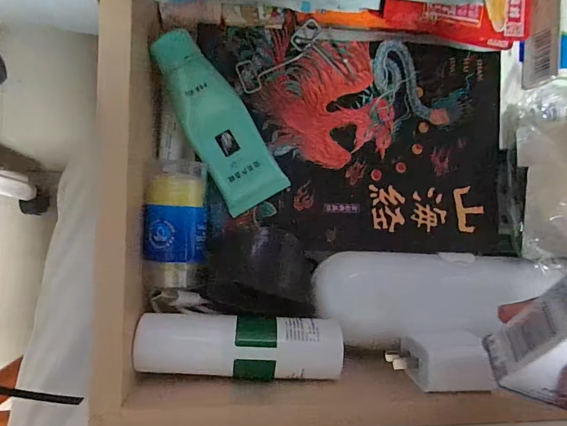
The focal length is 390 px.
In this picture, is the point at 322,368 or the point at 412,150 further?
the point at 412,150

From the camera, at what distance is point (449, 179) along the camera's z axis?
28.3 cm

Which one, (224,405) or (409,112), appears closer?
(224,405)

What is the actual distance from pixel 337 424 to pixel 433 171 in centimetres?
18.2

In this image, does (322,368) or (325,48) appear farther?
(325,48)

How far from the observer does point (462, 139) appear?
0.285 m

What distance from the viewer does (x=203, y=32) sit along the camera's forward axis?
26.7cm

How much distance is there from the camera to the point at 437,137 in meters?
0.283

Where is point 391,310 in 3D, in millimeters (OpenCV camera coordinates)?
(71, 64, 255)

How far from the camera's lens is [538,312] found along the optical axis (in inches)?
5.94

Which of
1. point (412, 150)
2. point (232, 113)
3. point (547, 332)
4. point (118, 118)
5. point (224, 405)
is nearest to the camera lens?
point (547, 332)

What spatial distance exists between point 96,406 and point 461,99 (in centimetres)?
30.3

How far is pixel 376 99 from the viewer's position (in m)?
0.278

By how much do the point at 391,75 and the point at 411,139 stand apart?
0.048 metres

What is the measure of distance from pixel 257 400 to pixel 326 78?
0.708 feet

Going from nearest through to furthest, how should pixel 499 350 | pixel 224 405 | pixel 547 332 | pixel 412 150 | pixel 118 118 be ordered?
1. pixel 547 332
2. pixel 499 350
3. pixel 118 118
4. pixel 224 405
5. pixel 412 150

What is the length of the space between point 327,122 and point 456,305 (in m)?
0.147

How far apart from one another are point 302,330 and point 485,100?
0.699 ft

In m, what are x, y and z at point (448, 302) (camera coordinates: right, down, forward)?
(0.105, 0.057, 0.247)

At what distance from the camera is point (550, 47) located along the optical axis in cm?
26.6

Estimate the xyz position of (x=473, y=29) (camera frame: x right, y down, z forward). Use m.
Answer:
(0.136, -0.132, 0.278)

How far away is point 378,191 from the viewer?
277 millimetres

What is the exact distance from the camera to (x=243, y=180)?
258mm
